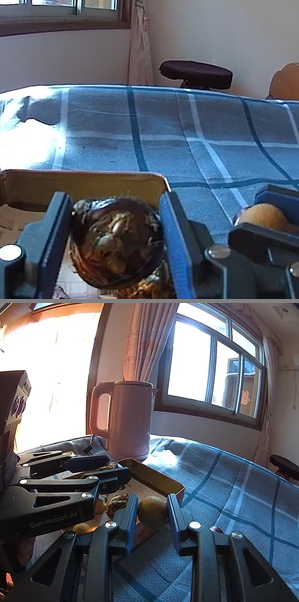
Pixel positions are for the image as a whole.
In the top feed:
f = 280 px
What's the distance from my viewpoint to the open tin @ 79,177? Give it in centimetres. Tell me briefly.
About 23.5 centimetres from the camera.
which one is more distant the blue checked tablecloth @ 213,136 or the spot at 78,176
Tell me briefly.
It's the blue checked tablecloth @ 213,136.
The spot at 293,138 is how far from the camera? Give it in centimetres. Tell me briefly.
The depth is 46.4 centimetres.
